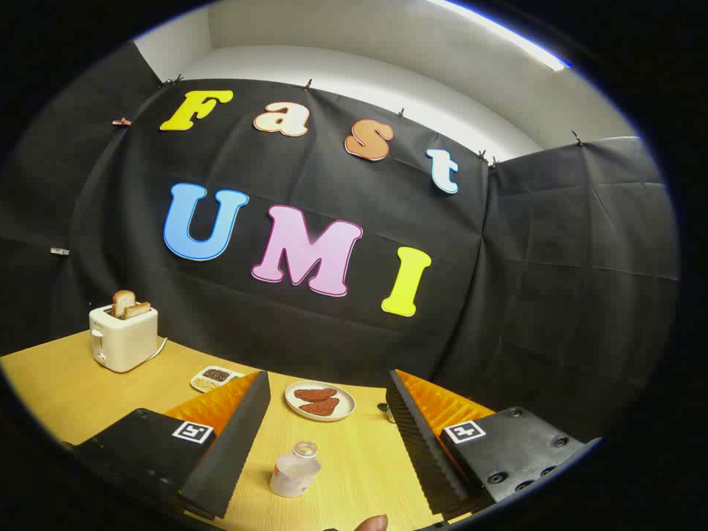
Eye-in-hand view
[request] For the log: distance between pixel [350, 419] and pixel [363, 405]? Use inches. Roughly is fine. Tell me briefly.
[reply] A straight line from pixel [350, 419] to pixel [363, 405] would be 4 in long.
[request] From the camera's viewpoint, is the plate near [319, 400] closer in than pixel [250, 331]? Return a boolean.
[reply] True
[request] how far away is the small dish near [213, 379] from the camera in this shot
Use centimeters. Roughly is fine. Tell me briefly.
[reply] The small dish near [213, 379] appears at a camera distance of 47 cm.
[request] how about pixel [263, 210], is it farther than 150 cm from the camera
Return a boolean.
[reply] False
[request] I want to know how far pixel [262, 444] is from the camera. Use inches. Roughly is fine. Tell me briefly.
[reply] The distance between the lens and pixel [262, 444] is 12 in.
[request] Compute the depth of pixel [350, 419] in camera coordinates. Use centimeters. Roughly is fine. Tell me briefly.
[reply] Pixel [350, 419] sits 49 cm from the camera.
